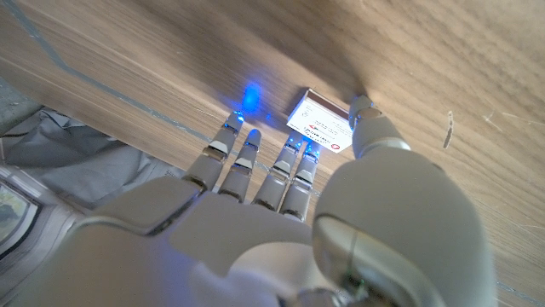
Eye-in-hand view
Operator: Between pixel 83,187 and pixel 383,104, how far is it?
[A] 8.8 centimetres
[B] 16.2 centimetres
[C] 29.8 centimetres
[D] 55.0 centimetres
Robot: [D] 55.0 centimetres
Operator: Between pixel 312,134 and pixel 490,161, how far is it?
[A] 6.2 centimetres
[B] 13.0 centimetres
Robot: [B] 13.0 centimetres
Operator: Between pixel 460,89 and pixel 96,162, how far is it?
[A] 110.7 centimetres
[B] 59.9 centimetres
Robot: [B] 59.9 centimetres
Operator: Would pixel 490,161 be farther from the viewpoint than pixel 284,14?
[A] No
[B] Yes
Robot: [B] Yes
Operator: I'm trying to tell which is farther from the camera, pixel 83,187 or pixel 312,134.
[A] pixel 83,187
[B] pixel 312,134
Robot: [A] pixel 83,187
Operator: Quick one: depth of pixel 96,162?
[A] 83.2 centimetres
[B] 42.4 centimetres
Robot: [B] 42.4 centimetres
Operator: At what distance from the camera does pixel 383,104 appear?
[A] 6.6 centimetres
[B] 1.7 centimetres
[C] 3.4 centimetres
[D] 13.0 centimetres
Robot: [D] 13.0 centimetres
Operator: What's the depth of pixel 460,89 in this frame?
[A] 10.6 centimetres
[B] 6.3 centimetres
[C] 17.8 centimetres
Robot: [A] 10.6 centimetres
